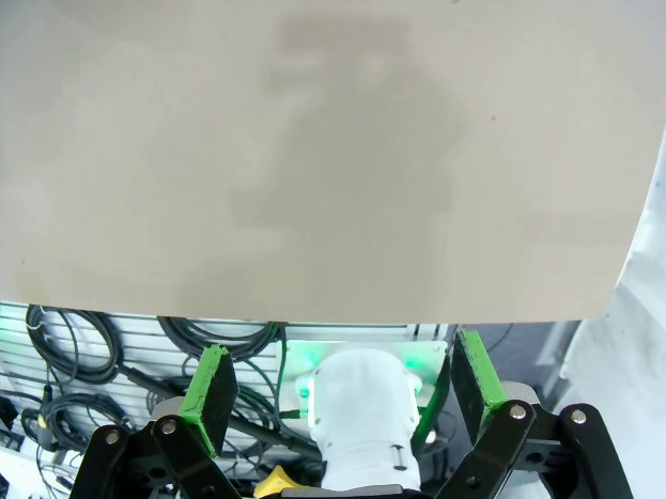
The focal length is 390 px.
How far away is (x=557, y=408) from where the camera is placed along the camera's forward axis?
5.163 feet

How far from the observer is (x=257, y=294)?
0.311 m

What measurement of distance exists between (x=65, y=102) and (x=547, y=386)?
210.7 cm

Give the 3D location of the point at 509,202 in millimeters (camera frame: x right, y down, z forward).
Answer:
(137, -37, 279)

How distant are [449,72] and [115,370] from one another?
59.5cm

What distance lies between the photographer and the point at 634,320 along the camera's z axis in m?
1.103

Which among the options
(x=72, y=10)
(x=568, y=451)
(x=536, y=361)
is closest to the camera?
(x=568, y=451)

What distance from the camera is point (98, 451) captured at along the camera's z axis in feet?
0.257

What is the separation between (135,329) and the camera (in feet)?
1.679

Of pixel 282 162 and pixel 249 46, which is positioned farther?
pixel 282 162

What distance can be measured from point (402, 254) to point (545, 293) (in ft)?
0.489

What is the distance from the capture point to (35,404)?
0.589 metres

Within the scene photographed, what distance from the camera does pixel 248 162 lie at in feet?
0.856

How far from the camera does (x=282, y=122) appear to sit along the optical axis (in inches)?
9.78

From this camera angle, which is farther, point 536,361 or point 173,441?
point 536,361

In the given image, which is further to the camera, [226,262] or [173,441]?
[226,262]

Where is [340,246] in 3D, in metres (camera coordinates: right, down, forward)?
(0.006, -0.002, 0.292)

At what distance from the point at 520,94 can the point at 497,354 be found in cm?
158.4

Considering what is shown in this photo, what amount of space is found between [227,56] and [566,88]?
0.797 ft

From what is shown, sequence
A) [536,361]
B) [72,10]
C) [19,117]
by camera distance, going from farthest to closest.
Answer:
[536,361] > [19,117] > [72,10]

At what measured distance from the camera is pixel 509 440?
7.6cm

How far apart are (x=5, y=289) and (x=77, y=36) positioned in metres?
0.272

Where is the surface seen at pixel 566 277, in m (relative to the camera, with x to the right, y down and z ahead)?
(0.216, 0.025, 0.313)
